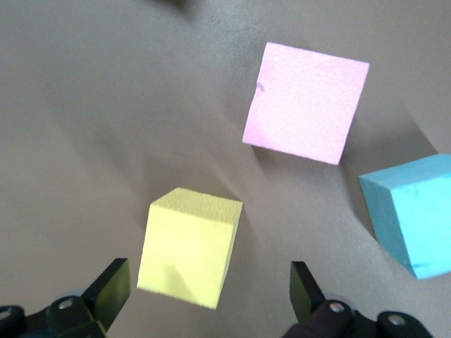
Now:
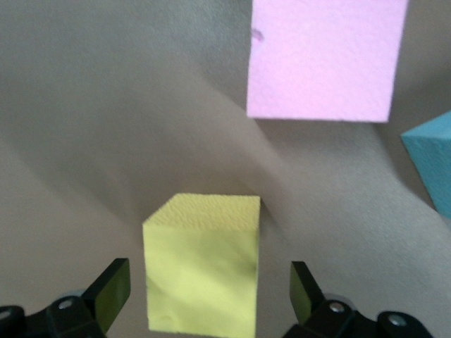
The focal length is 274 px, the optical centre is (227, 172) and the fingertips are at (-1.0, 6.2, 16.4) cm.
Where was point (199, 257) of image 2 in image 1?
[186, 237]
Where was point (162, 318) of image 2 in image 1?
[149, 279]
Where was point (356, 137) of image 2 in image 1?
[325, 172]
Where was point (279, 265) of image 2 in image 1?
[247, 261]
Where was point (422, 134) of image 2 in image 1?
[369, 178]
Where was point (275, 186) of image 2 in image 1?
[256, 197]
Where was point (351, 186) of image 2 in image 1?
[314, 209]
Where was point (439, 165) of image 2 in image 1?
[377, 203]
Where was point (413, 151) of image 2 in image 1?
[364, 190]
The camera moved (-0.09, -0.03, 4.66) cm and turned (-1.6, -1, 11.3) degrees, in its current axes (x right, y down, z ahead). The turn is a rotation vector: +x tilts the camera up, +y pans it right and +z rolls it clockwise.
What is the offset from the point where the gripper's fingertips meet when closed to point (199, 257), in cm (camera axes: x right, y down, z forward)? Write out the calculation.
Match in image 1: (186, 237)
Lens distortion: small
Corrected for the turn = (186, 237) rotated by (1.6, 1, -11.3) degrees = (204, 235)
Parallax in y = 235 - 257 = -22 px
Pixels from centre = 235 - 172 = 63 px
Depth = (focal length * move down - pixels from centre * move ahead) / parallax = (274 * (-0.03) - 63 * 4.66) / (-22) = (-8.22 - 293.58) / (-22) = -301.8 / (-22) = 13.7 cm
Right of the camera = (x - centre x) * depth / focal length = (199 - 227) * 13.7 / 274 = -1.4 cm
Down from the camera = (y - centre y) * depth / focal length = (257 - 172) * 13.7 / 274 = 4.2 cm
Offset = (right, down, depth) - fingertips = (-1.4, 4.2, 13.7) - (-1.0, 6.2, 16.4) = (-0.4, -2.0, -2.7) cm
Between the fingers? no
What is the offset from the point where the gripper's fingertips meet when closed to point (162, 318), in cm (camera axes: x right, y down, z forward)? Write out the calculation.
Match in image 1: (149, 279)
Lens distortion: small
Corrected for the turn = (149, 279) rotated by (1.6, 1, -11.3) degrees = (176, 282)
Parallax in y = 282 - 318 = -36 px
Pixels from centre = 282 - 172 = 110 px
Depth = (focal length * move down - pixels from centre * move ahead) / parallax = (274 * (-0.03) - 110 * 4.66) / (-36) = (-8.22 - 512.6) / (-36) = -520.82 / (-36) = 14.5 cm
Right of the camera = (x - centre x) * depth / focal length = (162 - 227) * 14.5 / 274 = -3.4 cm
Down from the camera = (y - centre y) * depth / focal length = (318 - 172) * 14.5 / 274 = 7.7 cm
Offset = (right, down, depth) - fingertips = (-3.4, 7.7, 14.5) - (-1.0, 6.2, 16.4) = (-2.4, 1.5, -1.9) cm
Between the fingers? maybe
